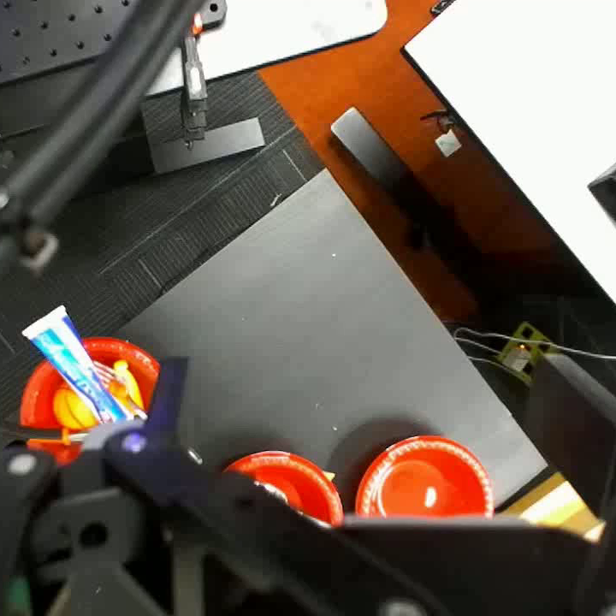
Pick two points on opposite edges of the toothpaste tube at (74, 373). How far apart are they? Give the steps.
True size ≈ 13.3 cm
Opposite edges: (42, 317), (102, 421)
Size in pixels = √((102 - 42)² + (421 - 317)²) = 120 px
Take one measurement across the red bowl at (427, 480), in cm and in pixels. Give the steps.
True size ≈ 16.0 cm
Opposite edges: (364, 476), (488, 476)
Size in pixels = 488 - 364 = 124 px
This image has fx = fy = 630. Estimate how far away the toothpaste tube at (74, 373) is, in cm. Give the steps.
Depth = focal length × true size / size in pixels = 630 × 13.3 / 120 = 69.8 cm
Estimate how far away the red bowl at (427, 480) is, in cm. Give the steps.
Depth = focal length × true size / size in pixels = 630 × 16.0 / 124 = 81.3 cm
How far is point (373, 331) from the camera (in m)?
0.818
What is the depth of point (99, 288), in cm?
149.1
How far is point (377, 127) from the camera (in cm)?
155.2
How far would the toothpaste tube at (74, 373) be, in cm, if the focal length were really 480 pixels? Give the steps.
Depth = focal length × true size / size in pixels = 480 × 13.3 / 120 = 53.2 cm
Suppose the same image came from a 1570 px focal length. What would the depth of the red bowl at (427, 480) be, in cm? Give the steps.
Depth = focal length × true size / size in pixels = 1570 × 16.0 / 124 = 202.6 cm
